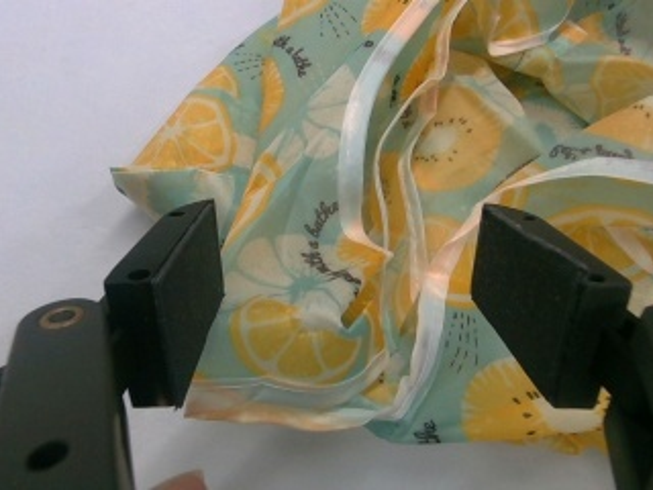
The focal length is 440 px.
<question>How far does the spot at pixel column 276, row 339 sit from the pale ribbon near column 358, row 133? In metres, please. Just the number.</question>
<answer>0.064</answer>
<question>Would you say the spot at pixel column 543, row 299 or the pale ribbon near column 358, row 133 is farther from the camera?</question>
<answer>pale ribbon near column 358, row 133</answer>
<question>How far apart, point to point, are the spot at pixel column 317, row 188 and the spot at pixel column 3, row 319? In metres, please. Just the number.</question>
<answer>0.116</answer>
<question>What's the depth to the spot at pixel column 605, row 197? In metres, please. Just the number.</question>
<answer>0.143</answer>
<question>What is the depth value of the spot at pixel column 3, row 319? In metres, please. Just the number.</question>
<answer>0.147</answer>
<question>What is the depth value of the spot at pixel column 276, row 339? In metres, please. Just the number.</question>
<answer>0.115</answer>
